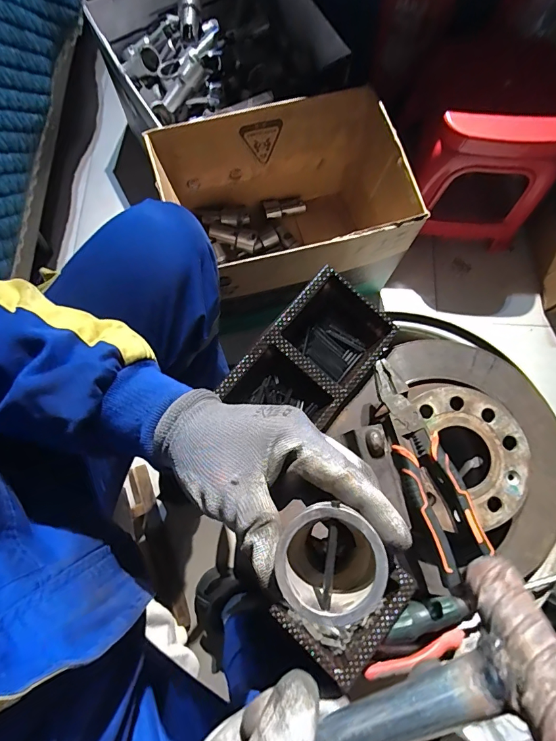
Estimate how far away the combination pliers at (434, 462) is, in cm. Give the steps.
Opposite edges: (375, 362), (466, 565)
True size across the line of sight: about 22.4 cm
Size in pixels = sqrt((466 - 375)^2 + (565 - 362)^2) = 222 px
Focal length: about 410 px
Depth = focal length * true size / size in pixels = 410 * 22.4 / 222 = 41.4 cm
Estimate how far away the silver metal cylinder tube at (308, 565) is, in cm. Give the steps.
Opposite edges: (329, 502), (329, 629)
True size across the line of sight: about 6.1 cm
Size in pixels = 629 - 502 = 127 px
Depth = focal length * true size / size in pixels = 410 * 6.1 / 127 = 19.7 cm
